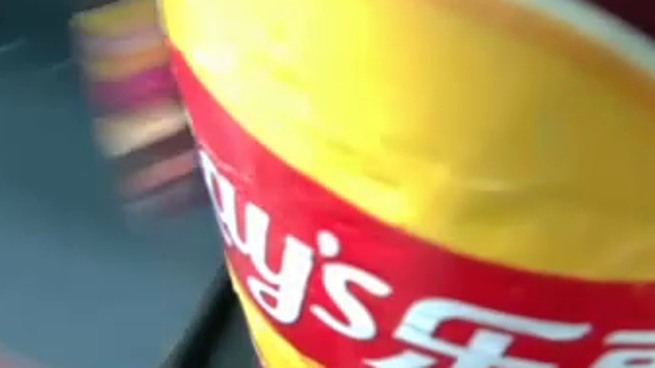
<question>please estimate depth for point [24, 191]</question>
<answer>60.4 cm</answer>
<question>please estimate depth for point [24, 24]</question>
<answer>69.3 cm</answer>
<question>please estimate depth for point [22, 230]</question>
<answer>56.4 cm</answer>
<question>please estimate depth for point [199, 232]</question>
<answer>55.9 cm</answer>
